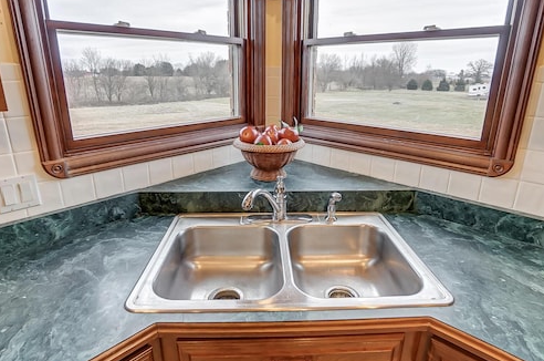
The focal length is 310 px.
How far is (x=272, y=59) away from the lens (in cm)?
157

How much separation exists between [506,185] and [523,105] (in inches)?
10.6

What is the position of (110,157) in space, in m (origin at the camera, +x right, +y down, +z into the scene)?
(-0.59, -0.08, 1.15)

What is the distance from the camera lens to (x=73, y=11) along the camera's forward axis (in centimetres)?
104

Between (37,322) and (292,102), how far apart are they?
4.29ft

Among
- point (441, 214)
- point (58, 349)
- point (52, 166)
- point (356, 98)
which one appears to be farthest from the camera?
point (356, 98)

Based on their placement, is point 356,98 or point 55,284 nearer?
point 55,284

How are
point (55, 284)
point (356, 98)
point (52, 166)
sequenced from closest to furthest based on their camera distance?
point (55, 284)
point (52, 166)
point (356, 98)

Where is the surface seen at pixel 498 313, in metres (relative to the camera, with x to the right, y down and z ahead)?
(0.54, 0.32, 0.75)

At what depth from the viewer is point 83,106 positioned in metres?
1.14

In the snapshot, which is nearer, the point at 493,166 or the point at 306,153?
the point at 493,166

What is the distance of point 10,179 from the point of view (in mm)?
957

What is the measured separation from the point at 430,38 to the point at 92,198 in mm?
1399

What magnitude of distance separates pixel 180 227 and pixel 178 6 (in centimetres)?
93

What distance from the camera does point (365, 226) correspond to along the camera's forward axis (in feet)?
3.95

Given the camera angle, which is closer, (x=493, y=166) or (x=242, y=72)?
(x=493, y=166)

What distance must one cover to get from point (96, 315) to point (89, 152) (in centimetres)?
61

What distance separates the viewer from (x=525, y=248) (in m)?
1.03

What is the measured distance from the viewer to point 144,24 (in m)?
1.22

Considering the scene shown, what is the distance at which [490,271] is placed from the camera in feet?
2.99

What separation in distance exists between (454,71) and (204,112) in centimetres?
109

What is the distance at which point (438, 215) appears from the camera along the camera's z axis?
4.04ft

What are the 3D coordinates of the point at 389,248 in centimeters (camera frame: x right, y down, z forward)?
(42, 24, 112)
